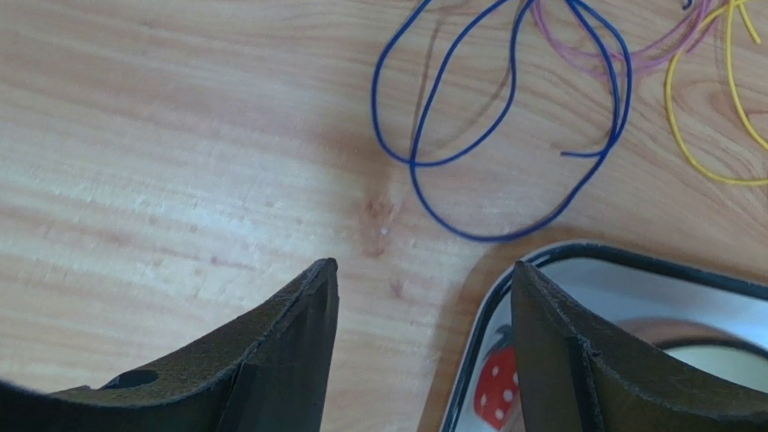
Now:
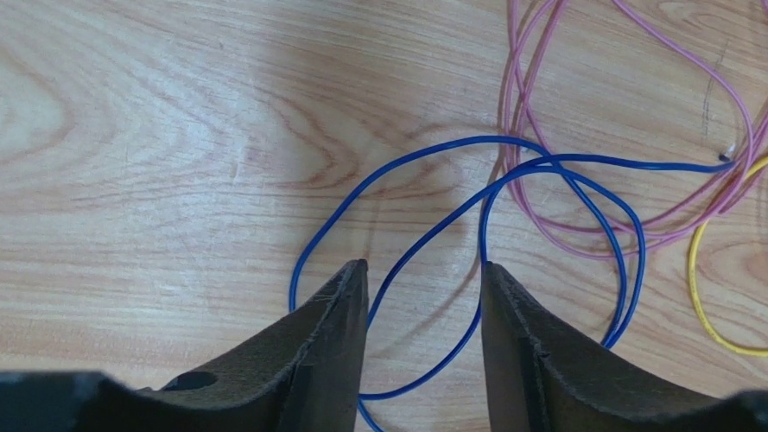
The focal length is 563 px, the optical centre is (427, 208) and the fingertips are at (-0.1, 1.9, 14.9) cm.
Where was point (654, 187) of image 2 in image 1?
[636, 27]
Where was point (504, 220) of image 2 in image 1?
[528, 41]
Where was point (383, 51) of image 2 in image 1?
out of view
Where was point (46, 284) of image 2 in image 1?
[206, 55]
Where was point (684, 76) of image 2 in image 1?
out of view
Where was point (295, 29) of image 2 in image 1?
out of view
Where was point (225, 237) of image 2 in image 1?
[333, 32]
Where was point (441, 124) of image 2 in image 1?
out of view
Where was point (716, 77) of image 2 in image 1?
out of view
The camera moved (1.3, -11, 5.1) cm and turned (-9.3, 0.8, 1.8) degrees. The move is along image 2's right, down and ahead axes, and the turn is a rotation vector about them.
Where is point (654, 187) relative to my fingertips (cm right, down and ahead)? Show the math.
Same point in image 1: (636, 27)
Lens distortion: small
Corrected for the turn = (636, 27) rotated by (9.3, -0.8, -1.8) degrees = (634, -86)
Disparity in y = -86 - 187 = -273 px
Pixels from centre = -86 - 208 = -294 px
Depth = (focal length · move down - pixels from centre · move ahead) / disparity = (563 · (-11) - (-294) · 5.1) / (-273) = (-6193 - (-1499.4)) / (-273) = -4693.6 / (-273) = 17.2 cm
Right of the camera = (x - centre x) · depth / focal length = (654 - 427) · 17.2 / 563 = 6.9 cm
Down from the camera = (y - centre y) · depth / focal length = (187 - 208) · 17.2 / 563 = -0.6 cm
From the fingertips = (right, down, depth) - fingertips = (6.9, -0.6, 17.2) - (-0.1, 1.9, 14.9) = (7.0, -2.5, 2.3) cm
If I closed now, would that point be between the fingertips? no
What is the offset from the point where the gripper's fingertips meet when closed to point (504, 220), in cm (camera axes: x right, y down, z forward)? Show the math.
Same point in image 1: (528, 41)
Lens distortion: small
Corrected for the turn = (528, 41) rotated by (9.3, -0.8, -1.8) degrees = (519, -67)
Disparity in y = -67 - 220 = -287 px
Pixels from centre = -67 - 208 = -275 px
Depth = (focal length · move down - pixels from centre · move ahead) / disparity = (563 · (-11) - (-275) · 5.1) / (-287) = (-6193 - (-1402.5)) / (-287) = -4790.5 / (-287) = 16.7 cm
Right of the camera = (x - centre x) · depth / focal length = (504 - 427) · 16.7 / 563 = 2.3 cm
Down from the camera = (y - centre y) · depth / focal length = (220 - 208) · 16.7 / 563 = 0.4 cm
From the fingertips = (right, down, depth) - fingertips = (2.3, 0.4, 16.7) - (-0.1, 1.9, 14.9) = (2.4, -1.5, 1.8) cm
If I closed now, would that point be between the fingertips? no
